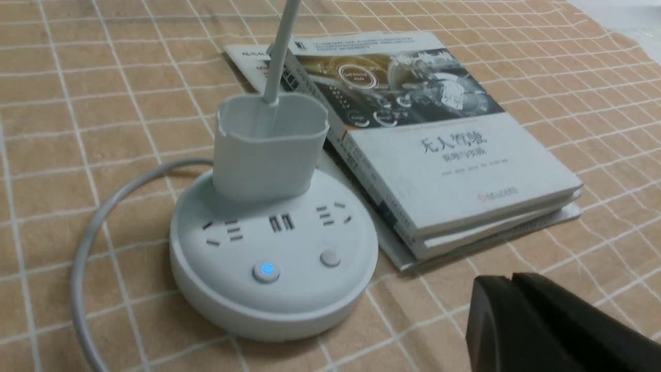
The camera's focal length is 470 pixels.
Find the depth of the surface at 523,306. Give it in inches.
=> Roughly 3.9 in from the viewpoint.
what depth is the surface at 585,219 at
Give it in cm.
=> Somewhere near 42.3 cm.
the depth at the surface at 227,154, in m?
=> It's about 0.282 m away.
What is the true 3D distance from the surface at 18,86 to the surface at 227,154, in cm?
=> That's roughly 22.7 cm.
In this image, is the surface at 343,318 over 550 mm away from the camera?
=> no
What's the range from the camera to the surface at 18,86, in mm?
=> Close to 382 mm.
